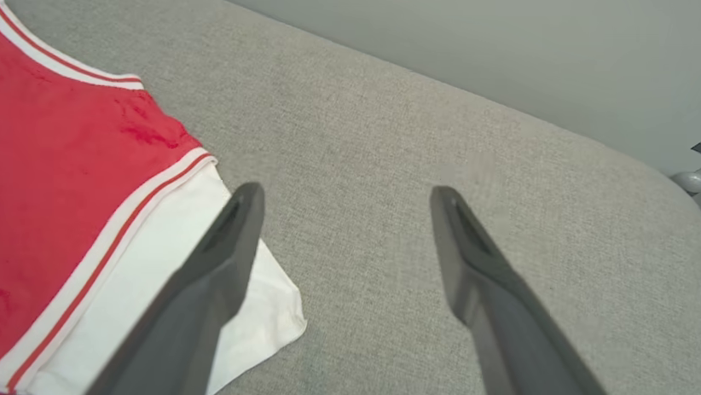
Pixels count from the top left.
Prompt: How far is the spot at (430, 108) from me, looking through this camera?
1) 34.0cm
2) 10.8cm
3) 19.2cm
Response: 1

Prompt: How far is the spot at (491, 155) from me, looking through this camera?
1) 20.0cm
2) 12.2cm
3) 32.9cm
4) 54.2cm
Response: 3

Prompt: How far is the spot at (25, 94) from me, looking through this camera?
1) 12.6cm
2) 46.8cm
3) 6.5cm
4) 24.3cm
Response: 4

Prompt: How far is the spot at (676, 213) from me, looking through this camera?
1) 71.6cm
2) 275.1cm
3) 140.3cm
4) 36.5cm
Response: 4

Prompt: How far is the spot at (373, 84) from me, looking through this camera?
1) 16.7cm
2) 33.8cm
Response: 2

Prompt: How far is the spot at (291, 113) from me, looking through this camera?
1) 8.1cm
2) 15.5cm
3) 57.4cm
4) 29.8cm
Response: 4

